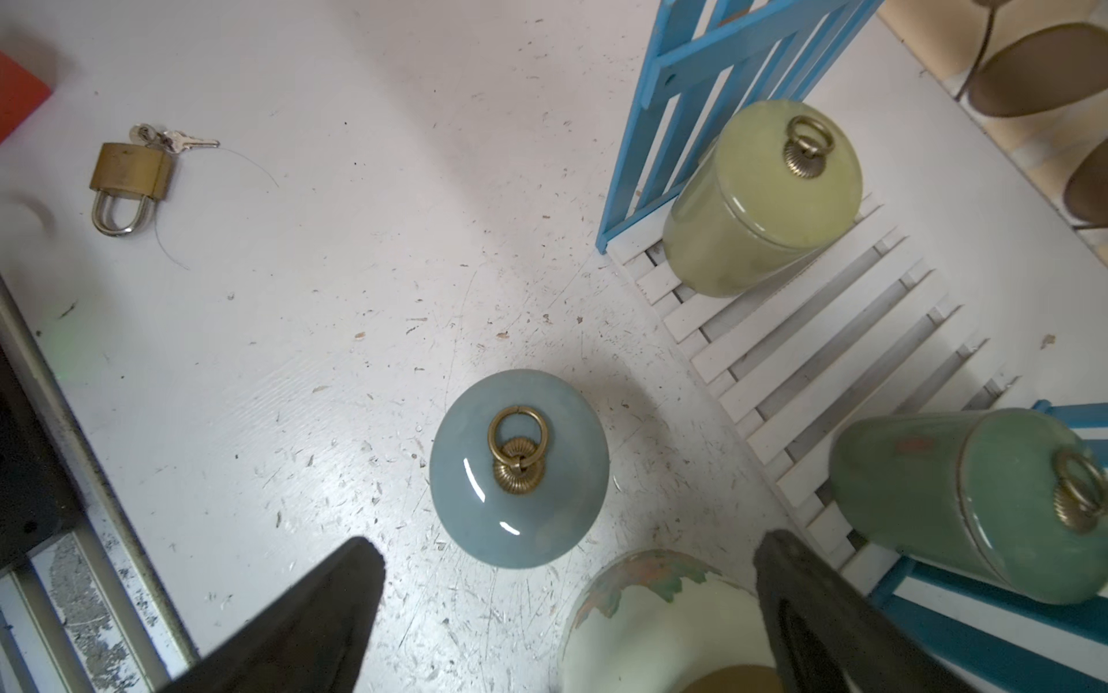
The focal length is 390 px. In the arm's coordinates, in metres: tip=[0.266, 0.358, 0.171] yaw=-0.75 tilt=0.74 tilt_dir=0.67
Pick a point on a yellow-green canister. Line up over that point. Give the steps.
Yellow-green canister: pixel (762, 197)
Where the gripper would land: (542, 514)
Offset right in the image ≈ 0.102 m
Offset up in the image ≈ 0.136 m
Image right, in the arm's axes = (cos(yaw), sin(yaw)) = (cos(-0.75), sin(-0.75)) = (0.732, -0.682)
Image up, in the arm's axes = (-sin(yaw), cos(yaw)) = (0.682, 0.732)
Move = offset right · image right + offset up · image up = 0.102 · (0.732, -0.682) + 0.136 · (0.682, 0.732) = (0.167, 0.030) m
New position = tip + move = (0.266, 0.358) + (0.167, 0.030) = (0.433, 0.388) m
Distance to move = √(0.167² + 0.030²) = 0.170 m
Already lined up (within 0.02 m)? 0.170 ≥ 0.02, so no
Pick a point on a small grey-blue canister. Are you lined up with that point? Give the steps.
Small grey-blue canister: pixel (519, 474)
Where the gripper would land: (542, 514)
Offset right in the image ≈ -0.010 m
Offset up in the image ≈ 0.015 m
Image right, in the arm's axes = (cos(yaw), sin(yaw)) = (cos(-0.75), sin(-0.75)) = (0.732, -0.682)
Image up, in the arm's axes = (-sin(yaw), cos(yaw)) = (0.682, 0.732)
Move = offset right · image right + offset up · image up = -0.010 · (0.732, -0.682) + 0.015 · (0.682, 0.732) = (0.003, 0.018) m
New position = tip + move = (0.266, 0.358) + (0.003, 0.018) = (0.269, 0.376) m
Distance to move = √(0.003² + 0.018²) = 0.018 m
Lined up (within 0.02 m)? 0.018 < 0.02, so yes
